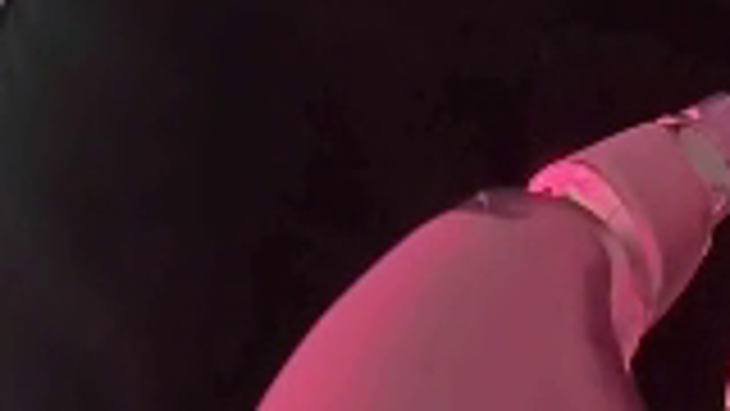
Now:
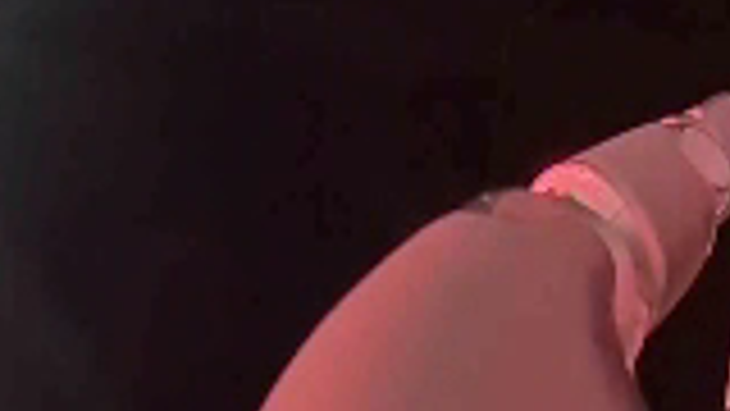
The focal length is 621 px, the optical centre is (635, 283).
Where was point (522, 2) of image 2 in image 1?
[562, 5]
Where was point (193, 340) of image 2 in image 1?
[216, 320]
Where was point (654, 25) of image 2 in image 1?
[695, 38]
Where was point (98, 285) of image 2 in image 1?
[122, 257]
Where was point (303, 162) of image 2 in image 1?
[334, 150]
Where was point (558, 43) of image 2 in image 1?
[597, 50]
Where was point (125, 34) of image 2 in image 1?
[160, 7]
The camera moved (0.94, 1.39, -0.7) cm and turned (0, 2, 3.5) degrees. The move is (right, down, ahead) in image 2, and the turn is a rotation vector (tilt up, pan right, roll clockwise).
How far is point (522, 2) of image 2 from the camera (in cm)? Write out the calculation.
Match in image 1: (562, 5)
Lens distortion: too large to triangulate
Estimated depth ≈ 75.5 cm
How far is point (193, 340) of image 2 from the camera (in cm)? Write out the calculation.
Match in image 1: (216, 320)
Lens distortion: too large to triangulate
Estimated depth ≈ 67.9 cm
